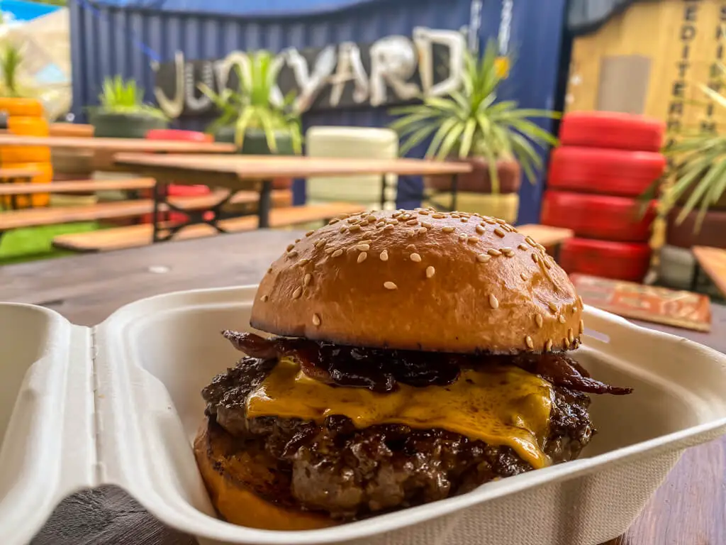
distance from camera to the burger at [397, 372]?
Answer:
approximately 0.278 m
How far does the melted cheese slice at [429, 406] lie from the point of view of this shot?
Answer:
approximately 0.268 m
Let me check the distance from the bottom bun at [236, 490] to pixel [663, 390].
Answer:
approximately 0.135 m
